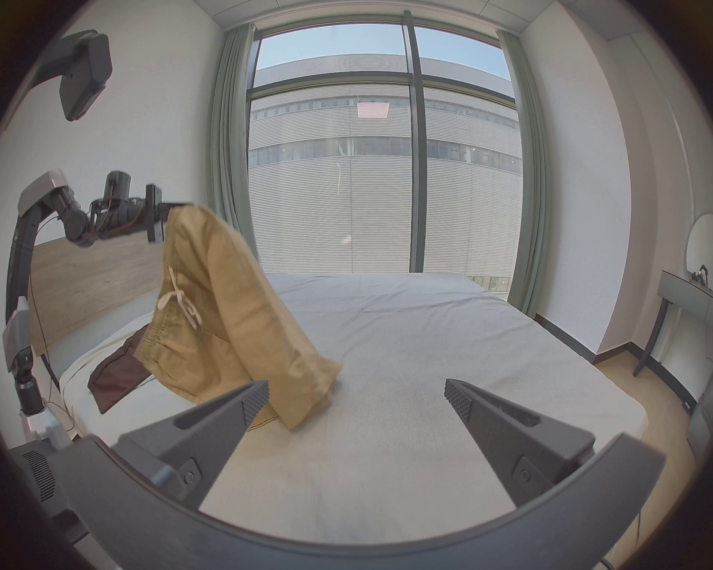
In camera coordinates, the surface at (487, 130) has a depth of 114 cm.
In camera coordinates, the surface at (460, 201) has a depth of 133 cm.
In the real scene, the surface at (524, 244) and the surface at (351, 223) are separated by 145 cm, point to point.
